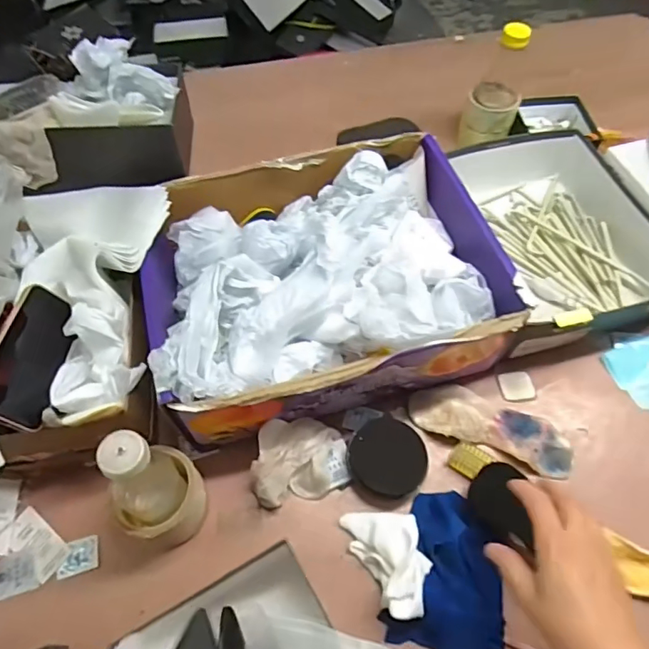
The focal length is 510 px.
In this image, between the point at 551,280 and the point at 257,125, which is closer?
the point at 551,280

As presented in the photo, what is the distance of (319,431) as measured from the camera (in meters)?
0.59

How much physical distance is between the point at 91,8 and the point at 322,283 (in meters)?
2.41

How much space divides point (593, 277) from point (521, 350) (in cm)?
17.1

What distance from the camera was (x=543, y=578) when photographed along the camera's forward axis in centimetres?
38.3

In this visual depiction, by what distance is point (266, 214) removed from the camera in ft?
2.38

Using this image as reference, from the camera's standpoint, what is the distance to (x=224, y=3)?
2.11 metres

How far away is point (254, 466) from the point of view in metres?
0.57

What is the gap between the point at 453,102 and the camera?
3.307ft

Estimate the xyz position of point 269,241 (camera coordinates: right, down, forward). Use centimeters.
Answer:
(-6.6, -9.9, 60.6)

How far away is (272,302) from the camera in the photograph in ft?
1.91

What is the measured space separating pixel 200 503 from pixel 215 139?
672 mm

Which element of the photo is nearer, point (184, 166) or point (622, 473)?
point (622, 473)

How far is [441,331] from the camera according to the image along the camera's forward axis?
1.752ft

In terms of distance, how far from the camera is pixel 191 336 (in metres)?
0.51

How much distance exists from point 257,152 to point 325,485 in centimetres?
67.6

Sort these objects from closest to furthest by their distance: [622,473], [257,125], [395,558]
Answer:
[395,558], [622,473], [257,125]

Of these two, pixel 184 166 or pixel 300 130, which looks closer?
pixel 184 166

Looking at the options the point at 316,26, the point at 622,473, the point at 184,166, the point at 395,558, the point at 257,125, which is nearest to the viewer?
the point at 395,558

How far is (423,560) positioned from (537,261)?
1.498 feet

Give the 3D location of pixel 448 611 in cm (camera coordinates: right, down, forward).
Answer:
(12.5, 29.0, 51.5)

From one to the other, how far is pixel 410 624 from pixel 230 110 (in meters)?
0.86

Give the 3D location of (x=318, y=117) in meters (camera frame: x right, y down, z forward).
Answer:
(-0.012, -0.412, 1.013)
